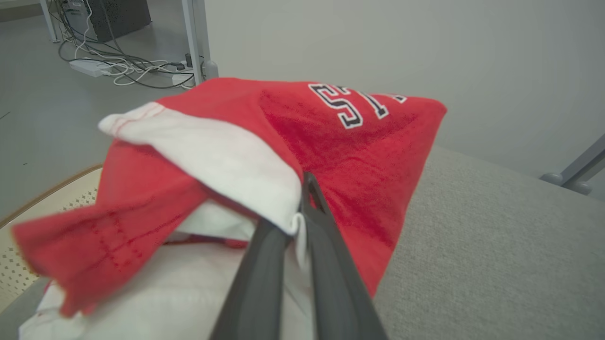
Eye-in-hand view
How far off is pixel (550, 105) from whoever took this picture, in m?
Estimated at 0.438 metres.

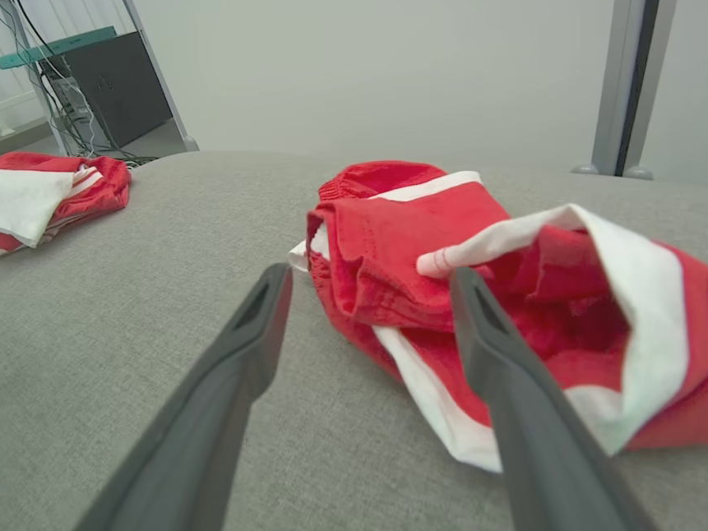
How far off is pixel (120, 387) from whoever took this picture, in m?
Estimated at 0.229 metres.

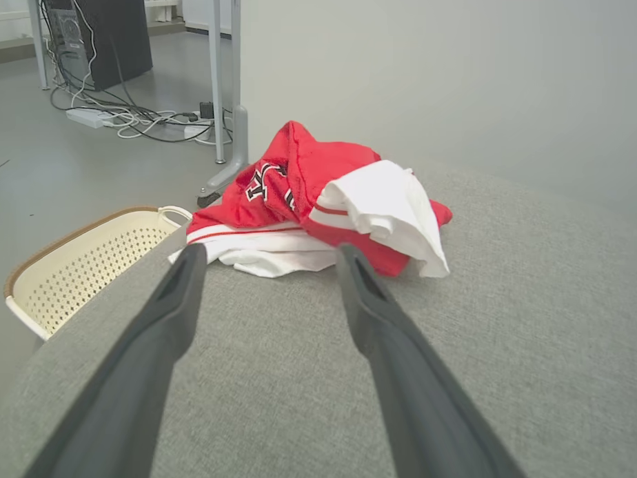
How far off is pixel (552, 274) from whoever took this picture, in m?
Estimated at 0.284 metres.

